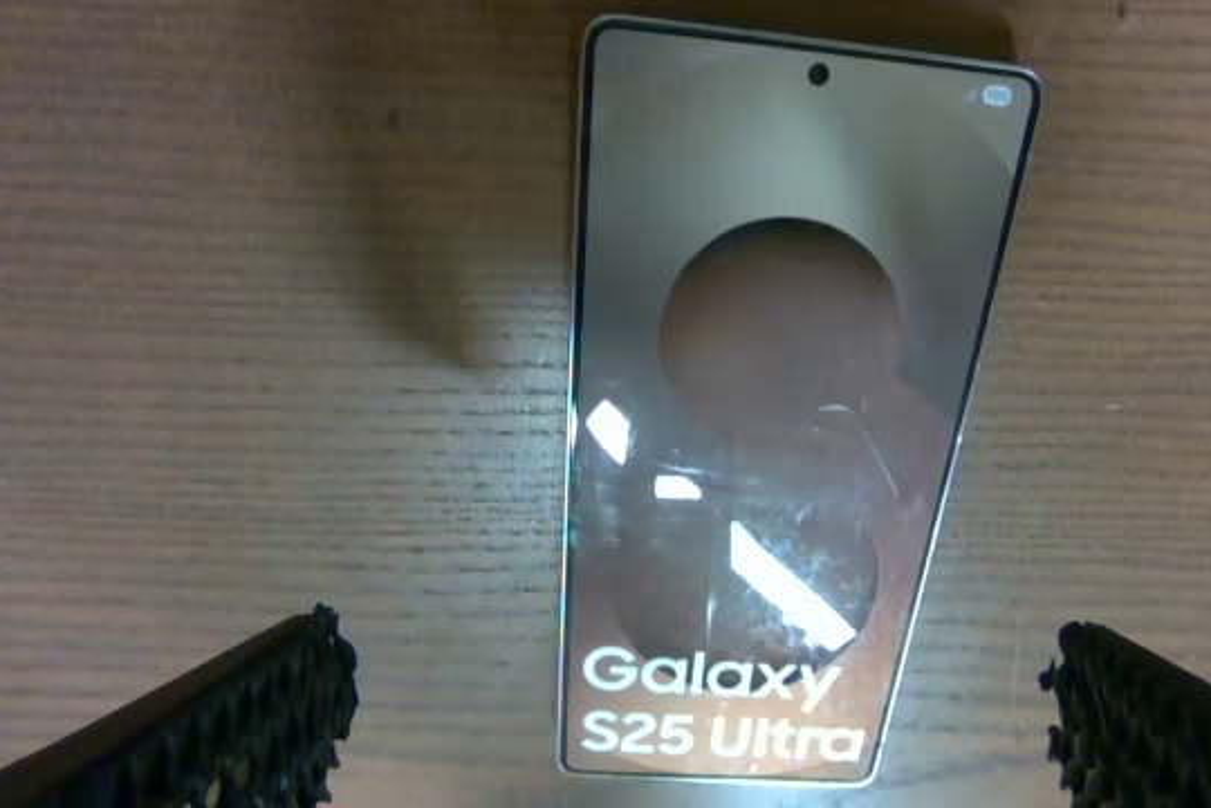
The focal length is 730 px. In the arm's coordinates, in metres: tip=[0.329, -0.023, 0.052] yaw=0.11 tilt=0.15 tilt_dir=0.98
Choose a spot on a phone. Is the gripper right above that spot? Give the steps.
Phone: pixel (803, 167)
Spot straight below the gripper: (686, 476)
Error right in the image ≈ 0.021 m
Error up in the image ≈ 0.060 m
Image right, in the arm's axes = (cos(yaw), sin(yaw)) = (cos(0.11), sin(0.11)) = (0.994, 0.110)
Image up, in the arm's axes = (-sin(yaw), cos(yaw)) = (-0.110, 0.994)
Move = error right * image right + error up * image up = 0.021 * (0.994, 0.110) + 0.060 * (-0.110, 0.994) = (0.014, 0.062) m
Goal = tip + move = (0.329, -0.023) + (0.014, 0.062) = (0.343, 0.039) m
Distance to move = sqrt(0.014^2 + 0.062^2) = 0.064 m
Lined up (within 0.02 m)? 0.064 >= 0.02, so no
